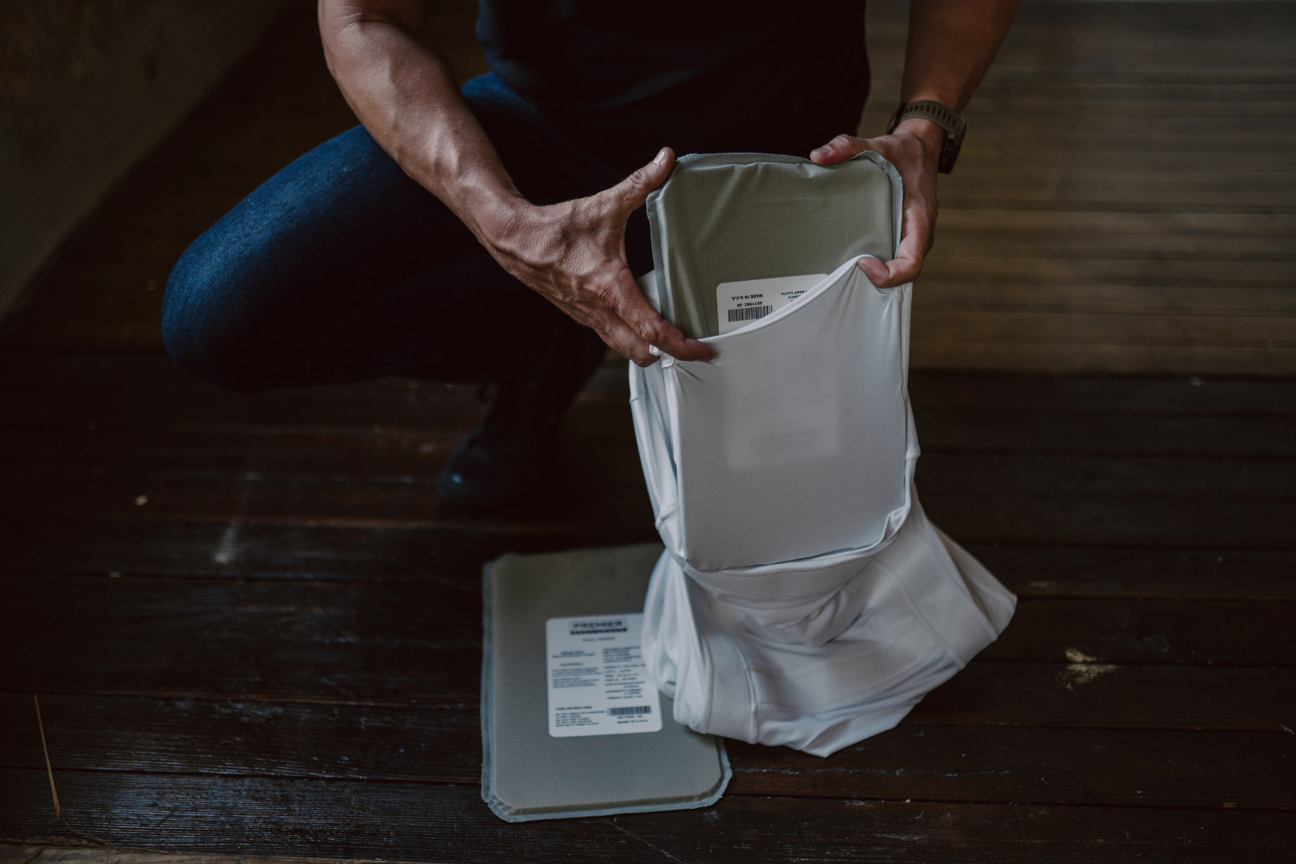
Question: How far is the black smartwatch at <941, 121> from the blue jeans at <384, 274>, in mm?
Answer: 566 millimetres.

